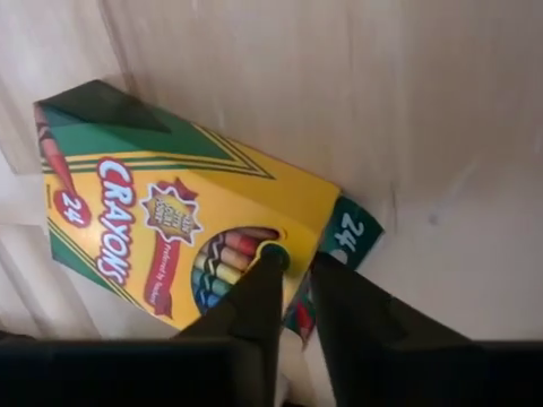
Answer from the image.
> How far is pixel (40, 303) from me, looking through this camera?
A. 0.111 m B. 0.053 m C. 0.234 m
C.
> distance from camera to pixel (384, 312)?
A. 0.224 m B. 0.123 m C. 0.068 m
C.
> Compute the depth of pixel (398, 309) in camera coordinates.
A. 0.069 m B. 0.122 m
A.
